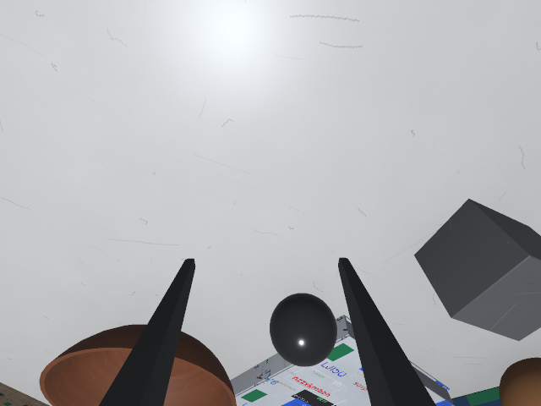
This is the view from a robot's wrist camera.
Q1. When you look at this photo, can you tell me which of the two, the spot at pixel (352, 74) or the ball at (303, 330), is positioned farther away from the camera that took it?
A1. The ball at (303, 330).

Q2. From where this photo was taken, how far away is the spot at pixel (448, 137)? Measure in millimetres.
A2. 138 mm.

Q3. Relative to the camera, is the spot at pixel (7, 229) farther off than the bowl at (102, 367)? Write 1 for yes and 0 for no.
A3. 0

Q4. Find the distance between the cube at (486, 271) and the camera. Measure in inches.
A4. 5.2 in.

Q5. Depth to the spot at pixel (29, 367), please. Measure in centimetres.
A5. 25.5 cm.

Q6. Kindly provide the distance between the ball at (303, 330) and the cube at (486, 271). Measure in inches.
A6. 3.8 in.

